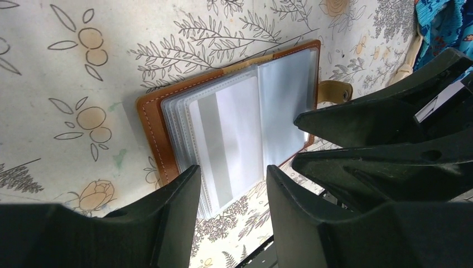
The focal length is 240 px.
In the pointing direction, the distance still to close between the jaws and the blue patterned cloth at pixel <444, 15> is 0.271 meters.
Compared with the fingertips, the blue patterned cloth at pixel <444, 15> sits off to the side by 0.298 meters right.
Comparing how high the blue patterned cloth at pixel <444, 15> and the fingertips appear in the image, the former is higher.
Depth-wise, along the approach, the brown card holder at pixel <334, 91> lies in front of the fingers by 0.094 meters.
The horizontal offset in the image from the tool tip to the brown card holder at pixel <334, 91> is 0.093 meters right.
